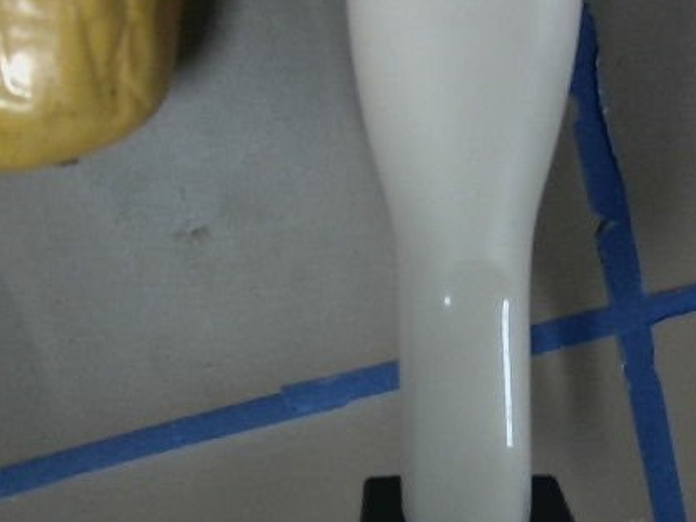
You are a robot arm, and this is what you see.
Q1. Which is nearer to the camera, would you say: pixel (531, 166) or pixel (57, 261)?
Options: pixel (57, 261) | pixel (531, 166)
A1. pixel (531, 166)

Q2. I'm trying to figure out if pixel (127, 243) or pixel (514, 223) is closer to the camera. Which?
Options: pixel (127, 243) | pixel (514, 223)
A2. pixel (514, 223)

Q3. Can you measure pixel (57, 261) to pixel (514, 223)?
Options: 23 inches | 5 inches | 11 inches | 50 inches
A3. 5 inches

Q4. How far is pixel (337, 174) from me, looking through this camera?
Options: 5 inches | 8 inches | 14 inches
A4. 8 inches

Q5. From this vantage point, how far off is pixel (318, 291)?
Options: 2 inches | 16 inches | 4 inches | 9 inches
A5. 9 inches

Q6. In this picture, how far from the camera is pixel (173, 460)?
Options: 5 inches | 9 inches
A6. 9 inches

